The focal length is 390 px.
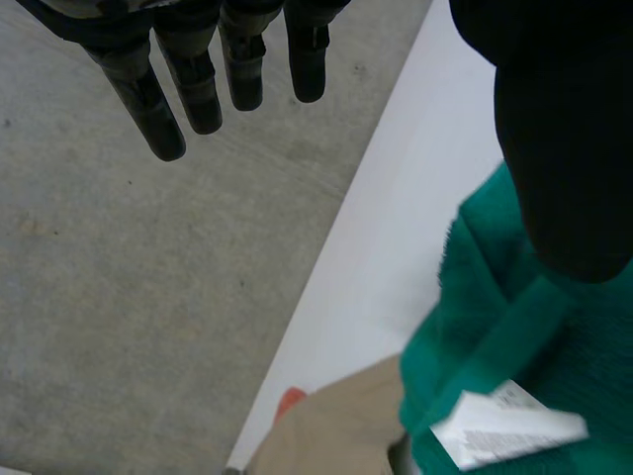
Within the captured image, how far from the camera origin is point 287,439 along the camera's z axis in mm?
345

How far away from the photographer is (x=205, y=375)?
2.036 feet

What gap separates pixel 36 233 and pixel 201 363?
1.005 feet

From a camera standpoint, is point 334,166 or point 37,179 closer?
point 37,179

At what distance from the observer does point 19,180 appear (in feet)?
1.766

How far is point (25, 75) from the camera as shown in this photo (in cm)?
53.7

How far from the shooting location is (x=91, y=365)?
1.876ft

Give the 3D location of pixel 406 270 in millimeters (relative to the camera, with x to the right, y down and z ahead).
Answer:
(86, 29, 376)

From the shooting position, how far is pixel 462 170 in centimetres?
36.2

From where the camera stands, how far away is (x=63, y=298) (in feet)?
1.833

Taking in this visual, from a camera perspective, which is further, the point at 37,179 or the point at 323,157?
the point at 323,157

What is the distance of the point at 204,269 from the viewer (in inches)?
24.23

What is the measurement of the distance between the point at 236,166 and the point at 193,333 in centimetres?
27.6

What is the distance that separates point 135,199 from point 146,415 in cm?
33.3

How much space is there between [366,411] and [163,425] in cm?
44.6

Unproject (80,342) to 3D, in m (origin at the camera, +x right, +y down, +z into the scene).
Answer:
(-0.349, 0.150, 0.567)

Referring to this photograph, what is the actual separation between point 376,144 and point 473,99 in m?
0.253

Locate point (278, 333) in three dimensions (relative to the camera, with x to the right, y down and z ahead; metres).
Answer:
(-0.066, 0.157, 0.653)

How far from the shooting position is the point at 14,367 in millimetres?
544

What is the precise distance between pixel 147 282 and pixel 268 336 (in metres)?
0.210
